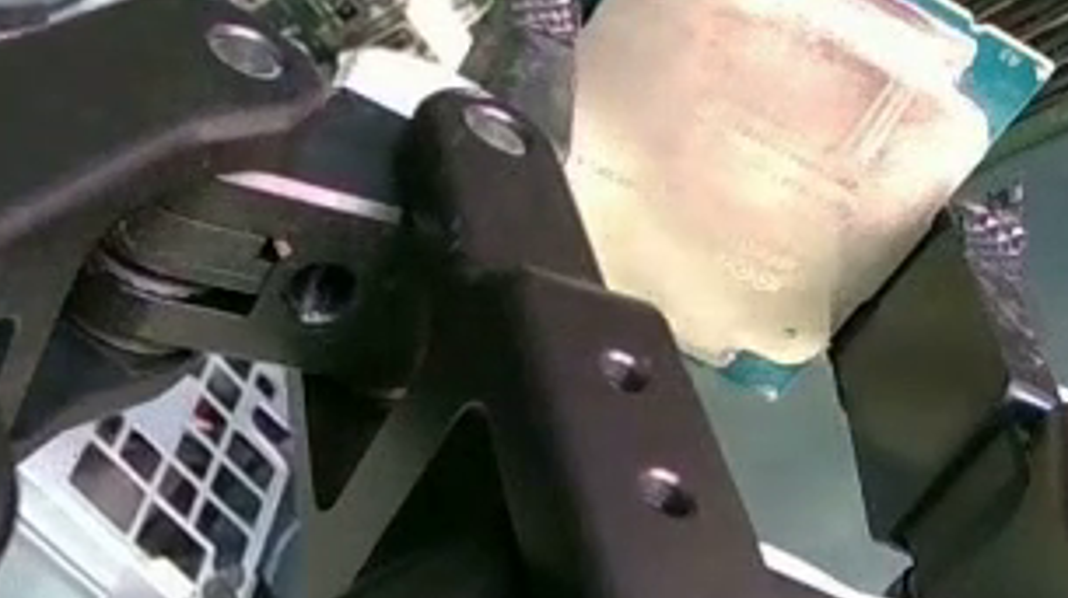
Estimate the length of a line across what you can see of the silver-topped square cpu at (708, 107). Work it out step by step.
Actual span ≈ 4.3 cm
Edge pixels: (578, 28), (918, 236)
Span in pixels = √((918 - 578)² + (236 - 28)²) = 399 px
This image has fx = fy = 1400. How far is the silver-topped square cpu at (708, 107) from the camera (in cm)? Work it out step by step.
Depth = focal length · actual span / span in pixels = 1400 · 4.3 / 399 = 15.1 cm
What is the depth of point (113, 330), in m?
0.10
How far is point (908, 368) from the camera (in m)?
0.14
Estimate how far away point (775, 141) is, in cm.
14.3
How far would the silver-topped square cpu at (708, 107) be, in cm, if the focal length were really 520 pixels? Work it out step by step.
Depth = focal length · actual span / span in pixels = 520 · 4.3 / 399 = 5.6 cm
